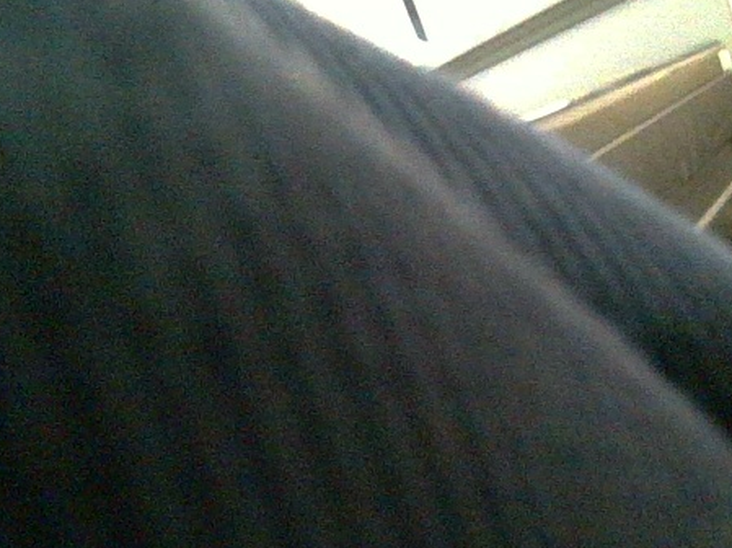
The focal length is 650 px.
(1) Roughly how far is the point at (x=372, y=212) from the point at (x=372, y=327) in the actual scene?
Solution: 13 mm
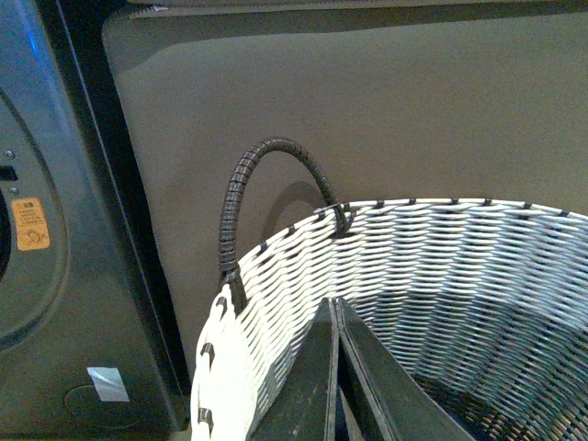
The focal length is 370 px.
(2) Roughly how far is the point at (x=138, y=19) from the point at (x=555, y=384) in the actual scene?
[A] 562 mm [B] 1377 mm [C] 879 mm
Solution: [A]
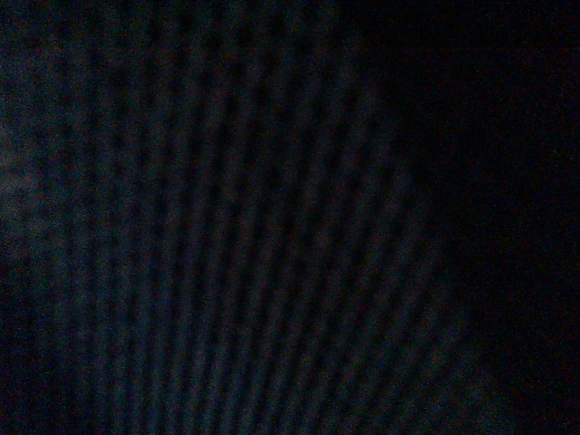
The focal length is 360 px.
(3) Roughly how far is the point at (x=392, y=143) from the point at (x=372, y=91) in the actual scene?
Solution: 5 mm
